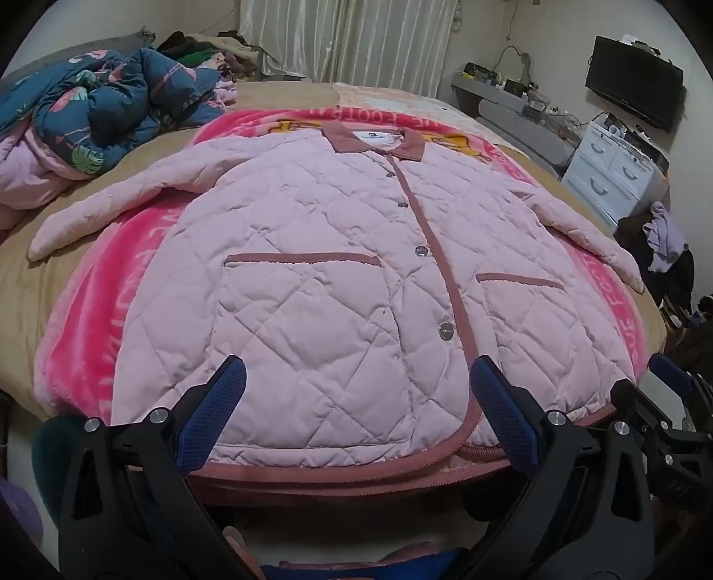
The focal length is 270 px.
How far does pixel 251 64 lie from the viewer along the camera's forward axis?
1.688 meters

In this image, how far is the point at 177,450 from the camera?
49mm

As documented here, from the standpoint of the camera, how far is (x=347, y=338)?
0.653ft

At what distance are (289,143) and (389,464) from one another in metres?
0.519

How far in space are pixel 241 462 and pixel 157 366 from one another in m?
0.092

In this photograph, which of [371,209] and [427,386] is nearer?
[427,386]

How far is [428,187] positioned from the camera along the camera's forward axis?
41.8cm

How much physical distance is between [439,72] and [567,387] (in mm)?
3148

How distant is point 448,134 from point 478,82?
2.078 m

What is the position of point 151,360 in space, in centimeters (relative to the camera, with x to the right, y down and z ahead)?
(-15.3, 5.7, 15.7)

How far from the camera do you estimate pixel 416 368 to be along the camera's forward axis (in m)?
0.199

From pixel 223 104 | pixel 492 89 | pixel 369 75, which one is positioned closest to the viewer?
pixel 223 104

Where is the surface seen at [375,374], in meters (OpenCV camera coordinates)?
(0.014, 0.065, 0.190)

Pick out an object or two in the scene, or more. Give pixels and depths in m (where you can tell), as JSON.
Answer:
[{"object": "wall TV", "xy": [632, 89]}, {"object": "crumpled blue flamingo-print duvet", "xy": [98, 111]}, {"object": "bright pink blanket", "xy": [89, 338]}, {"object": "pale pink quilted jacket", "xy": [321, 267], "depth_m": 0.235}]

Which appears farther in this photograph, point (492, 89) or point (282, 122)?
point (492, 89)

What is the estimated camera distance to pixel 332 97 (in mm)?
1061

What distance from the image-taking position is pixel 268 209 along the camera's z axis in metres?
0.307

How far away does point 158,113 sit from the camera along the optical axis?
578 mm
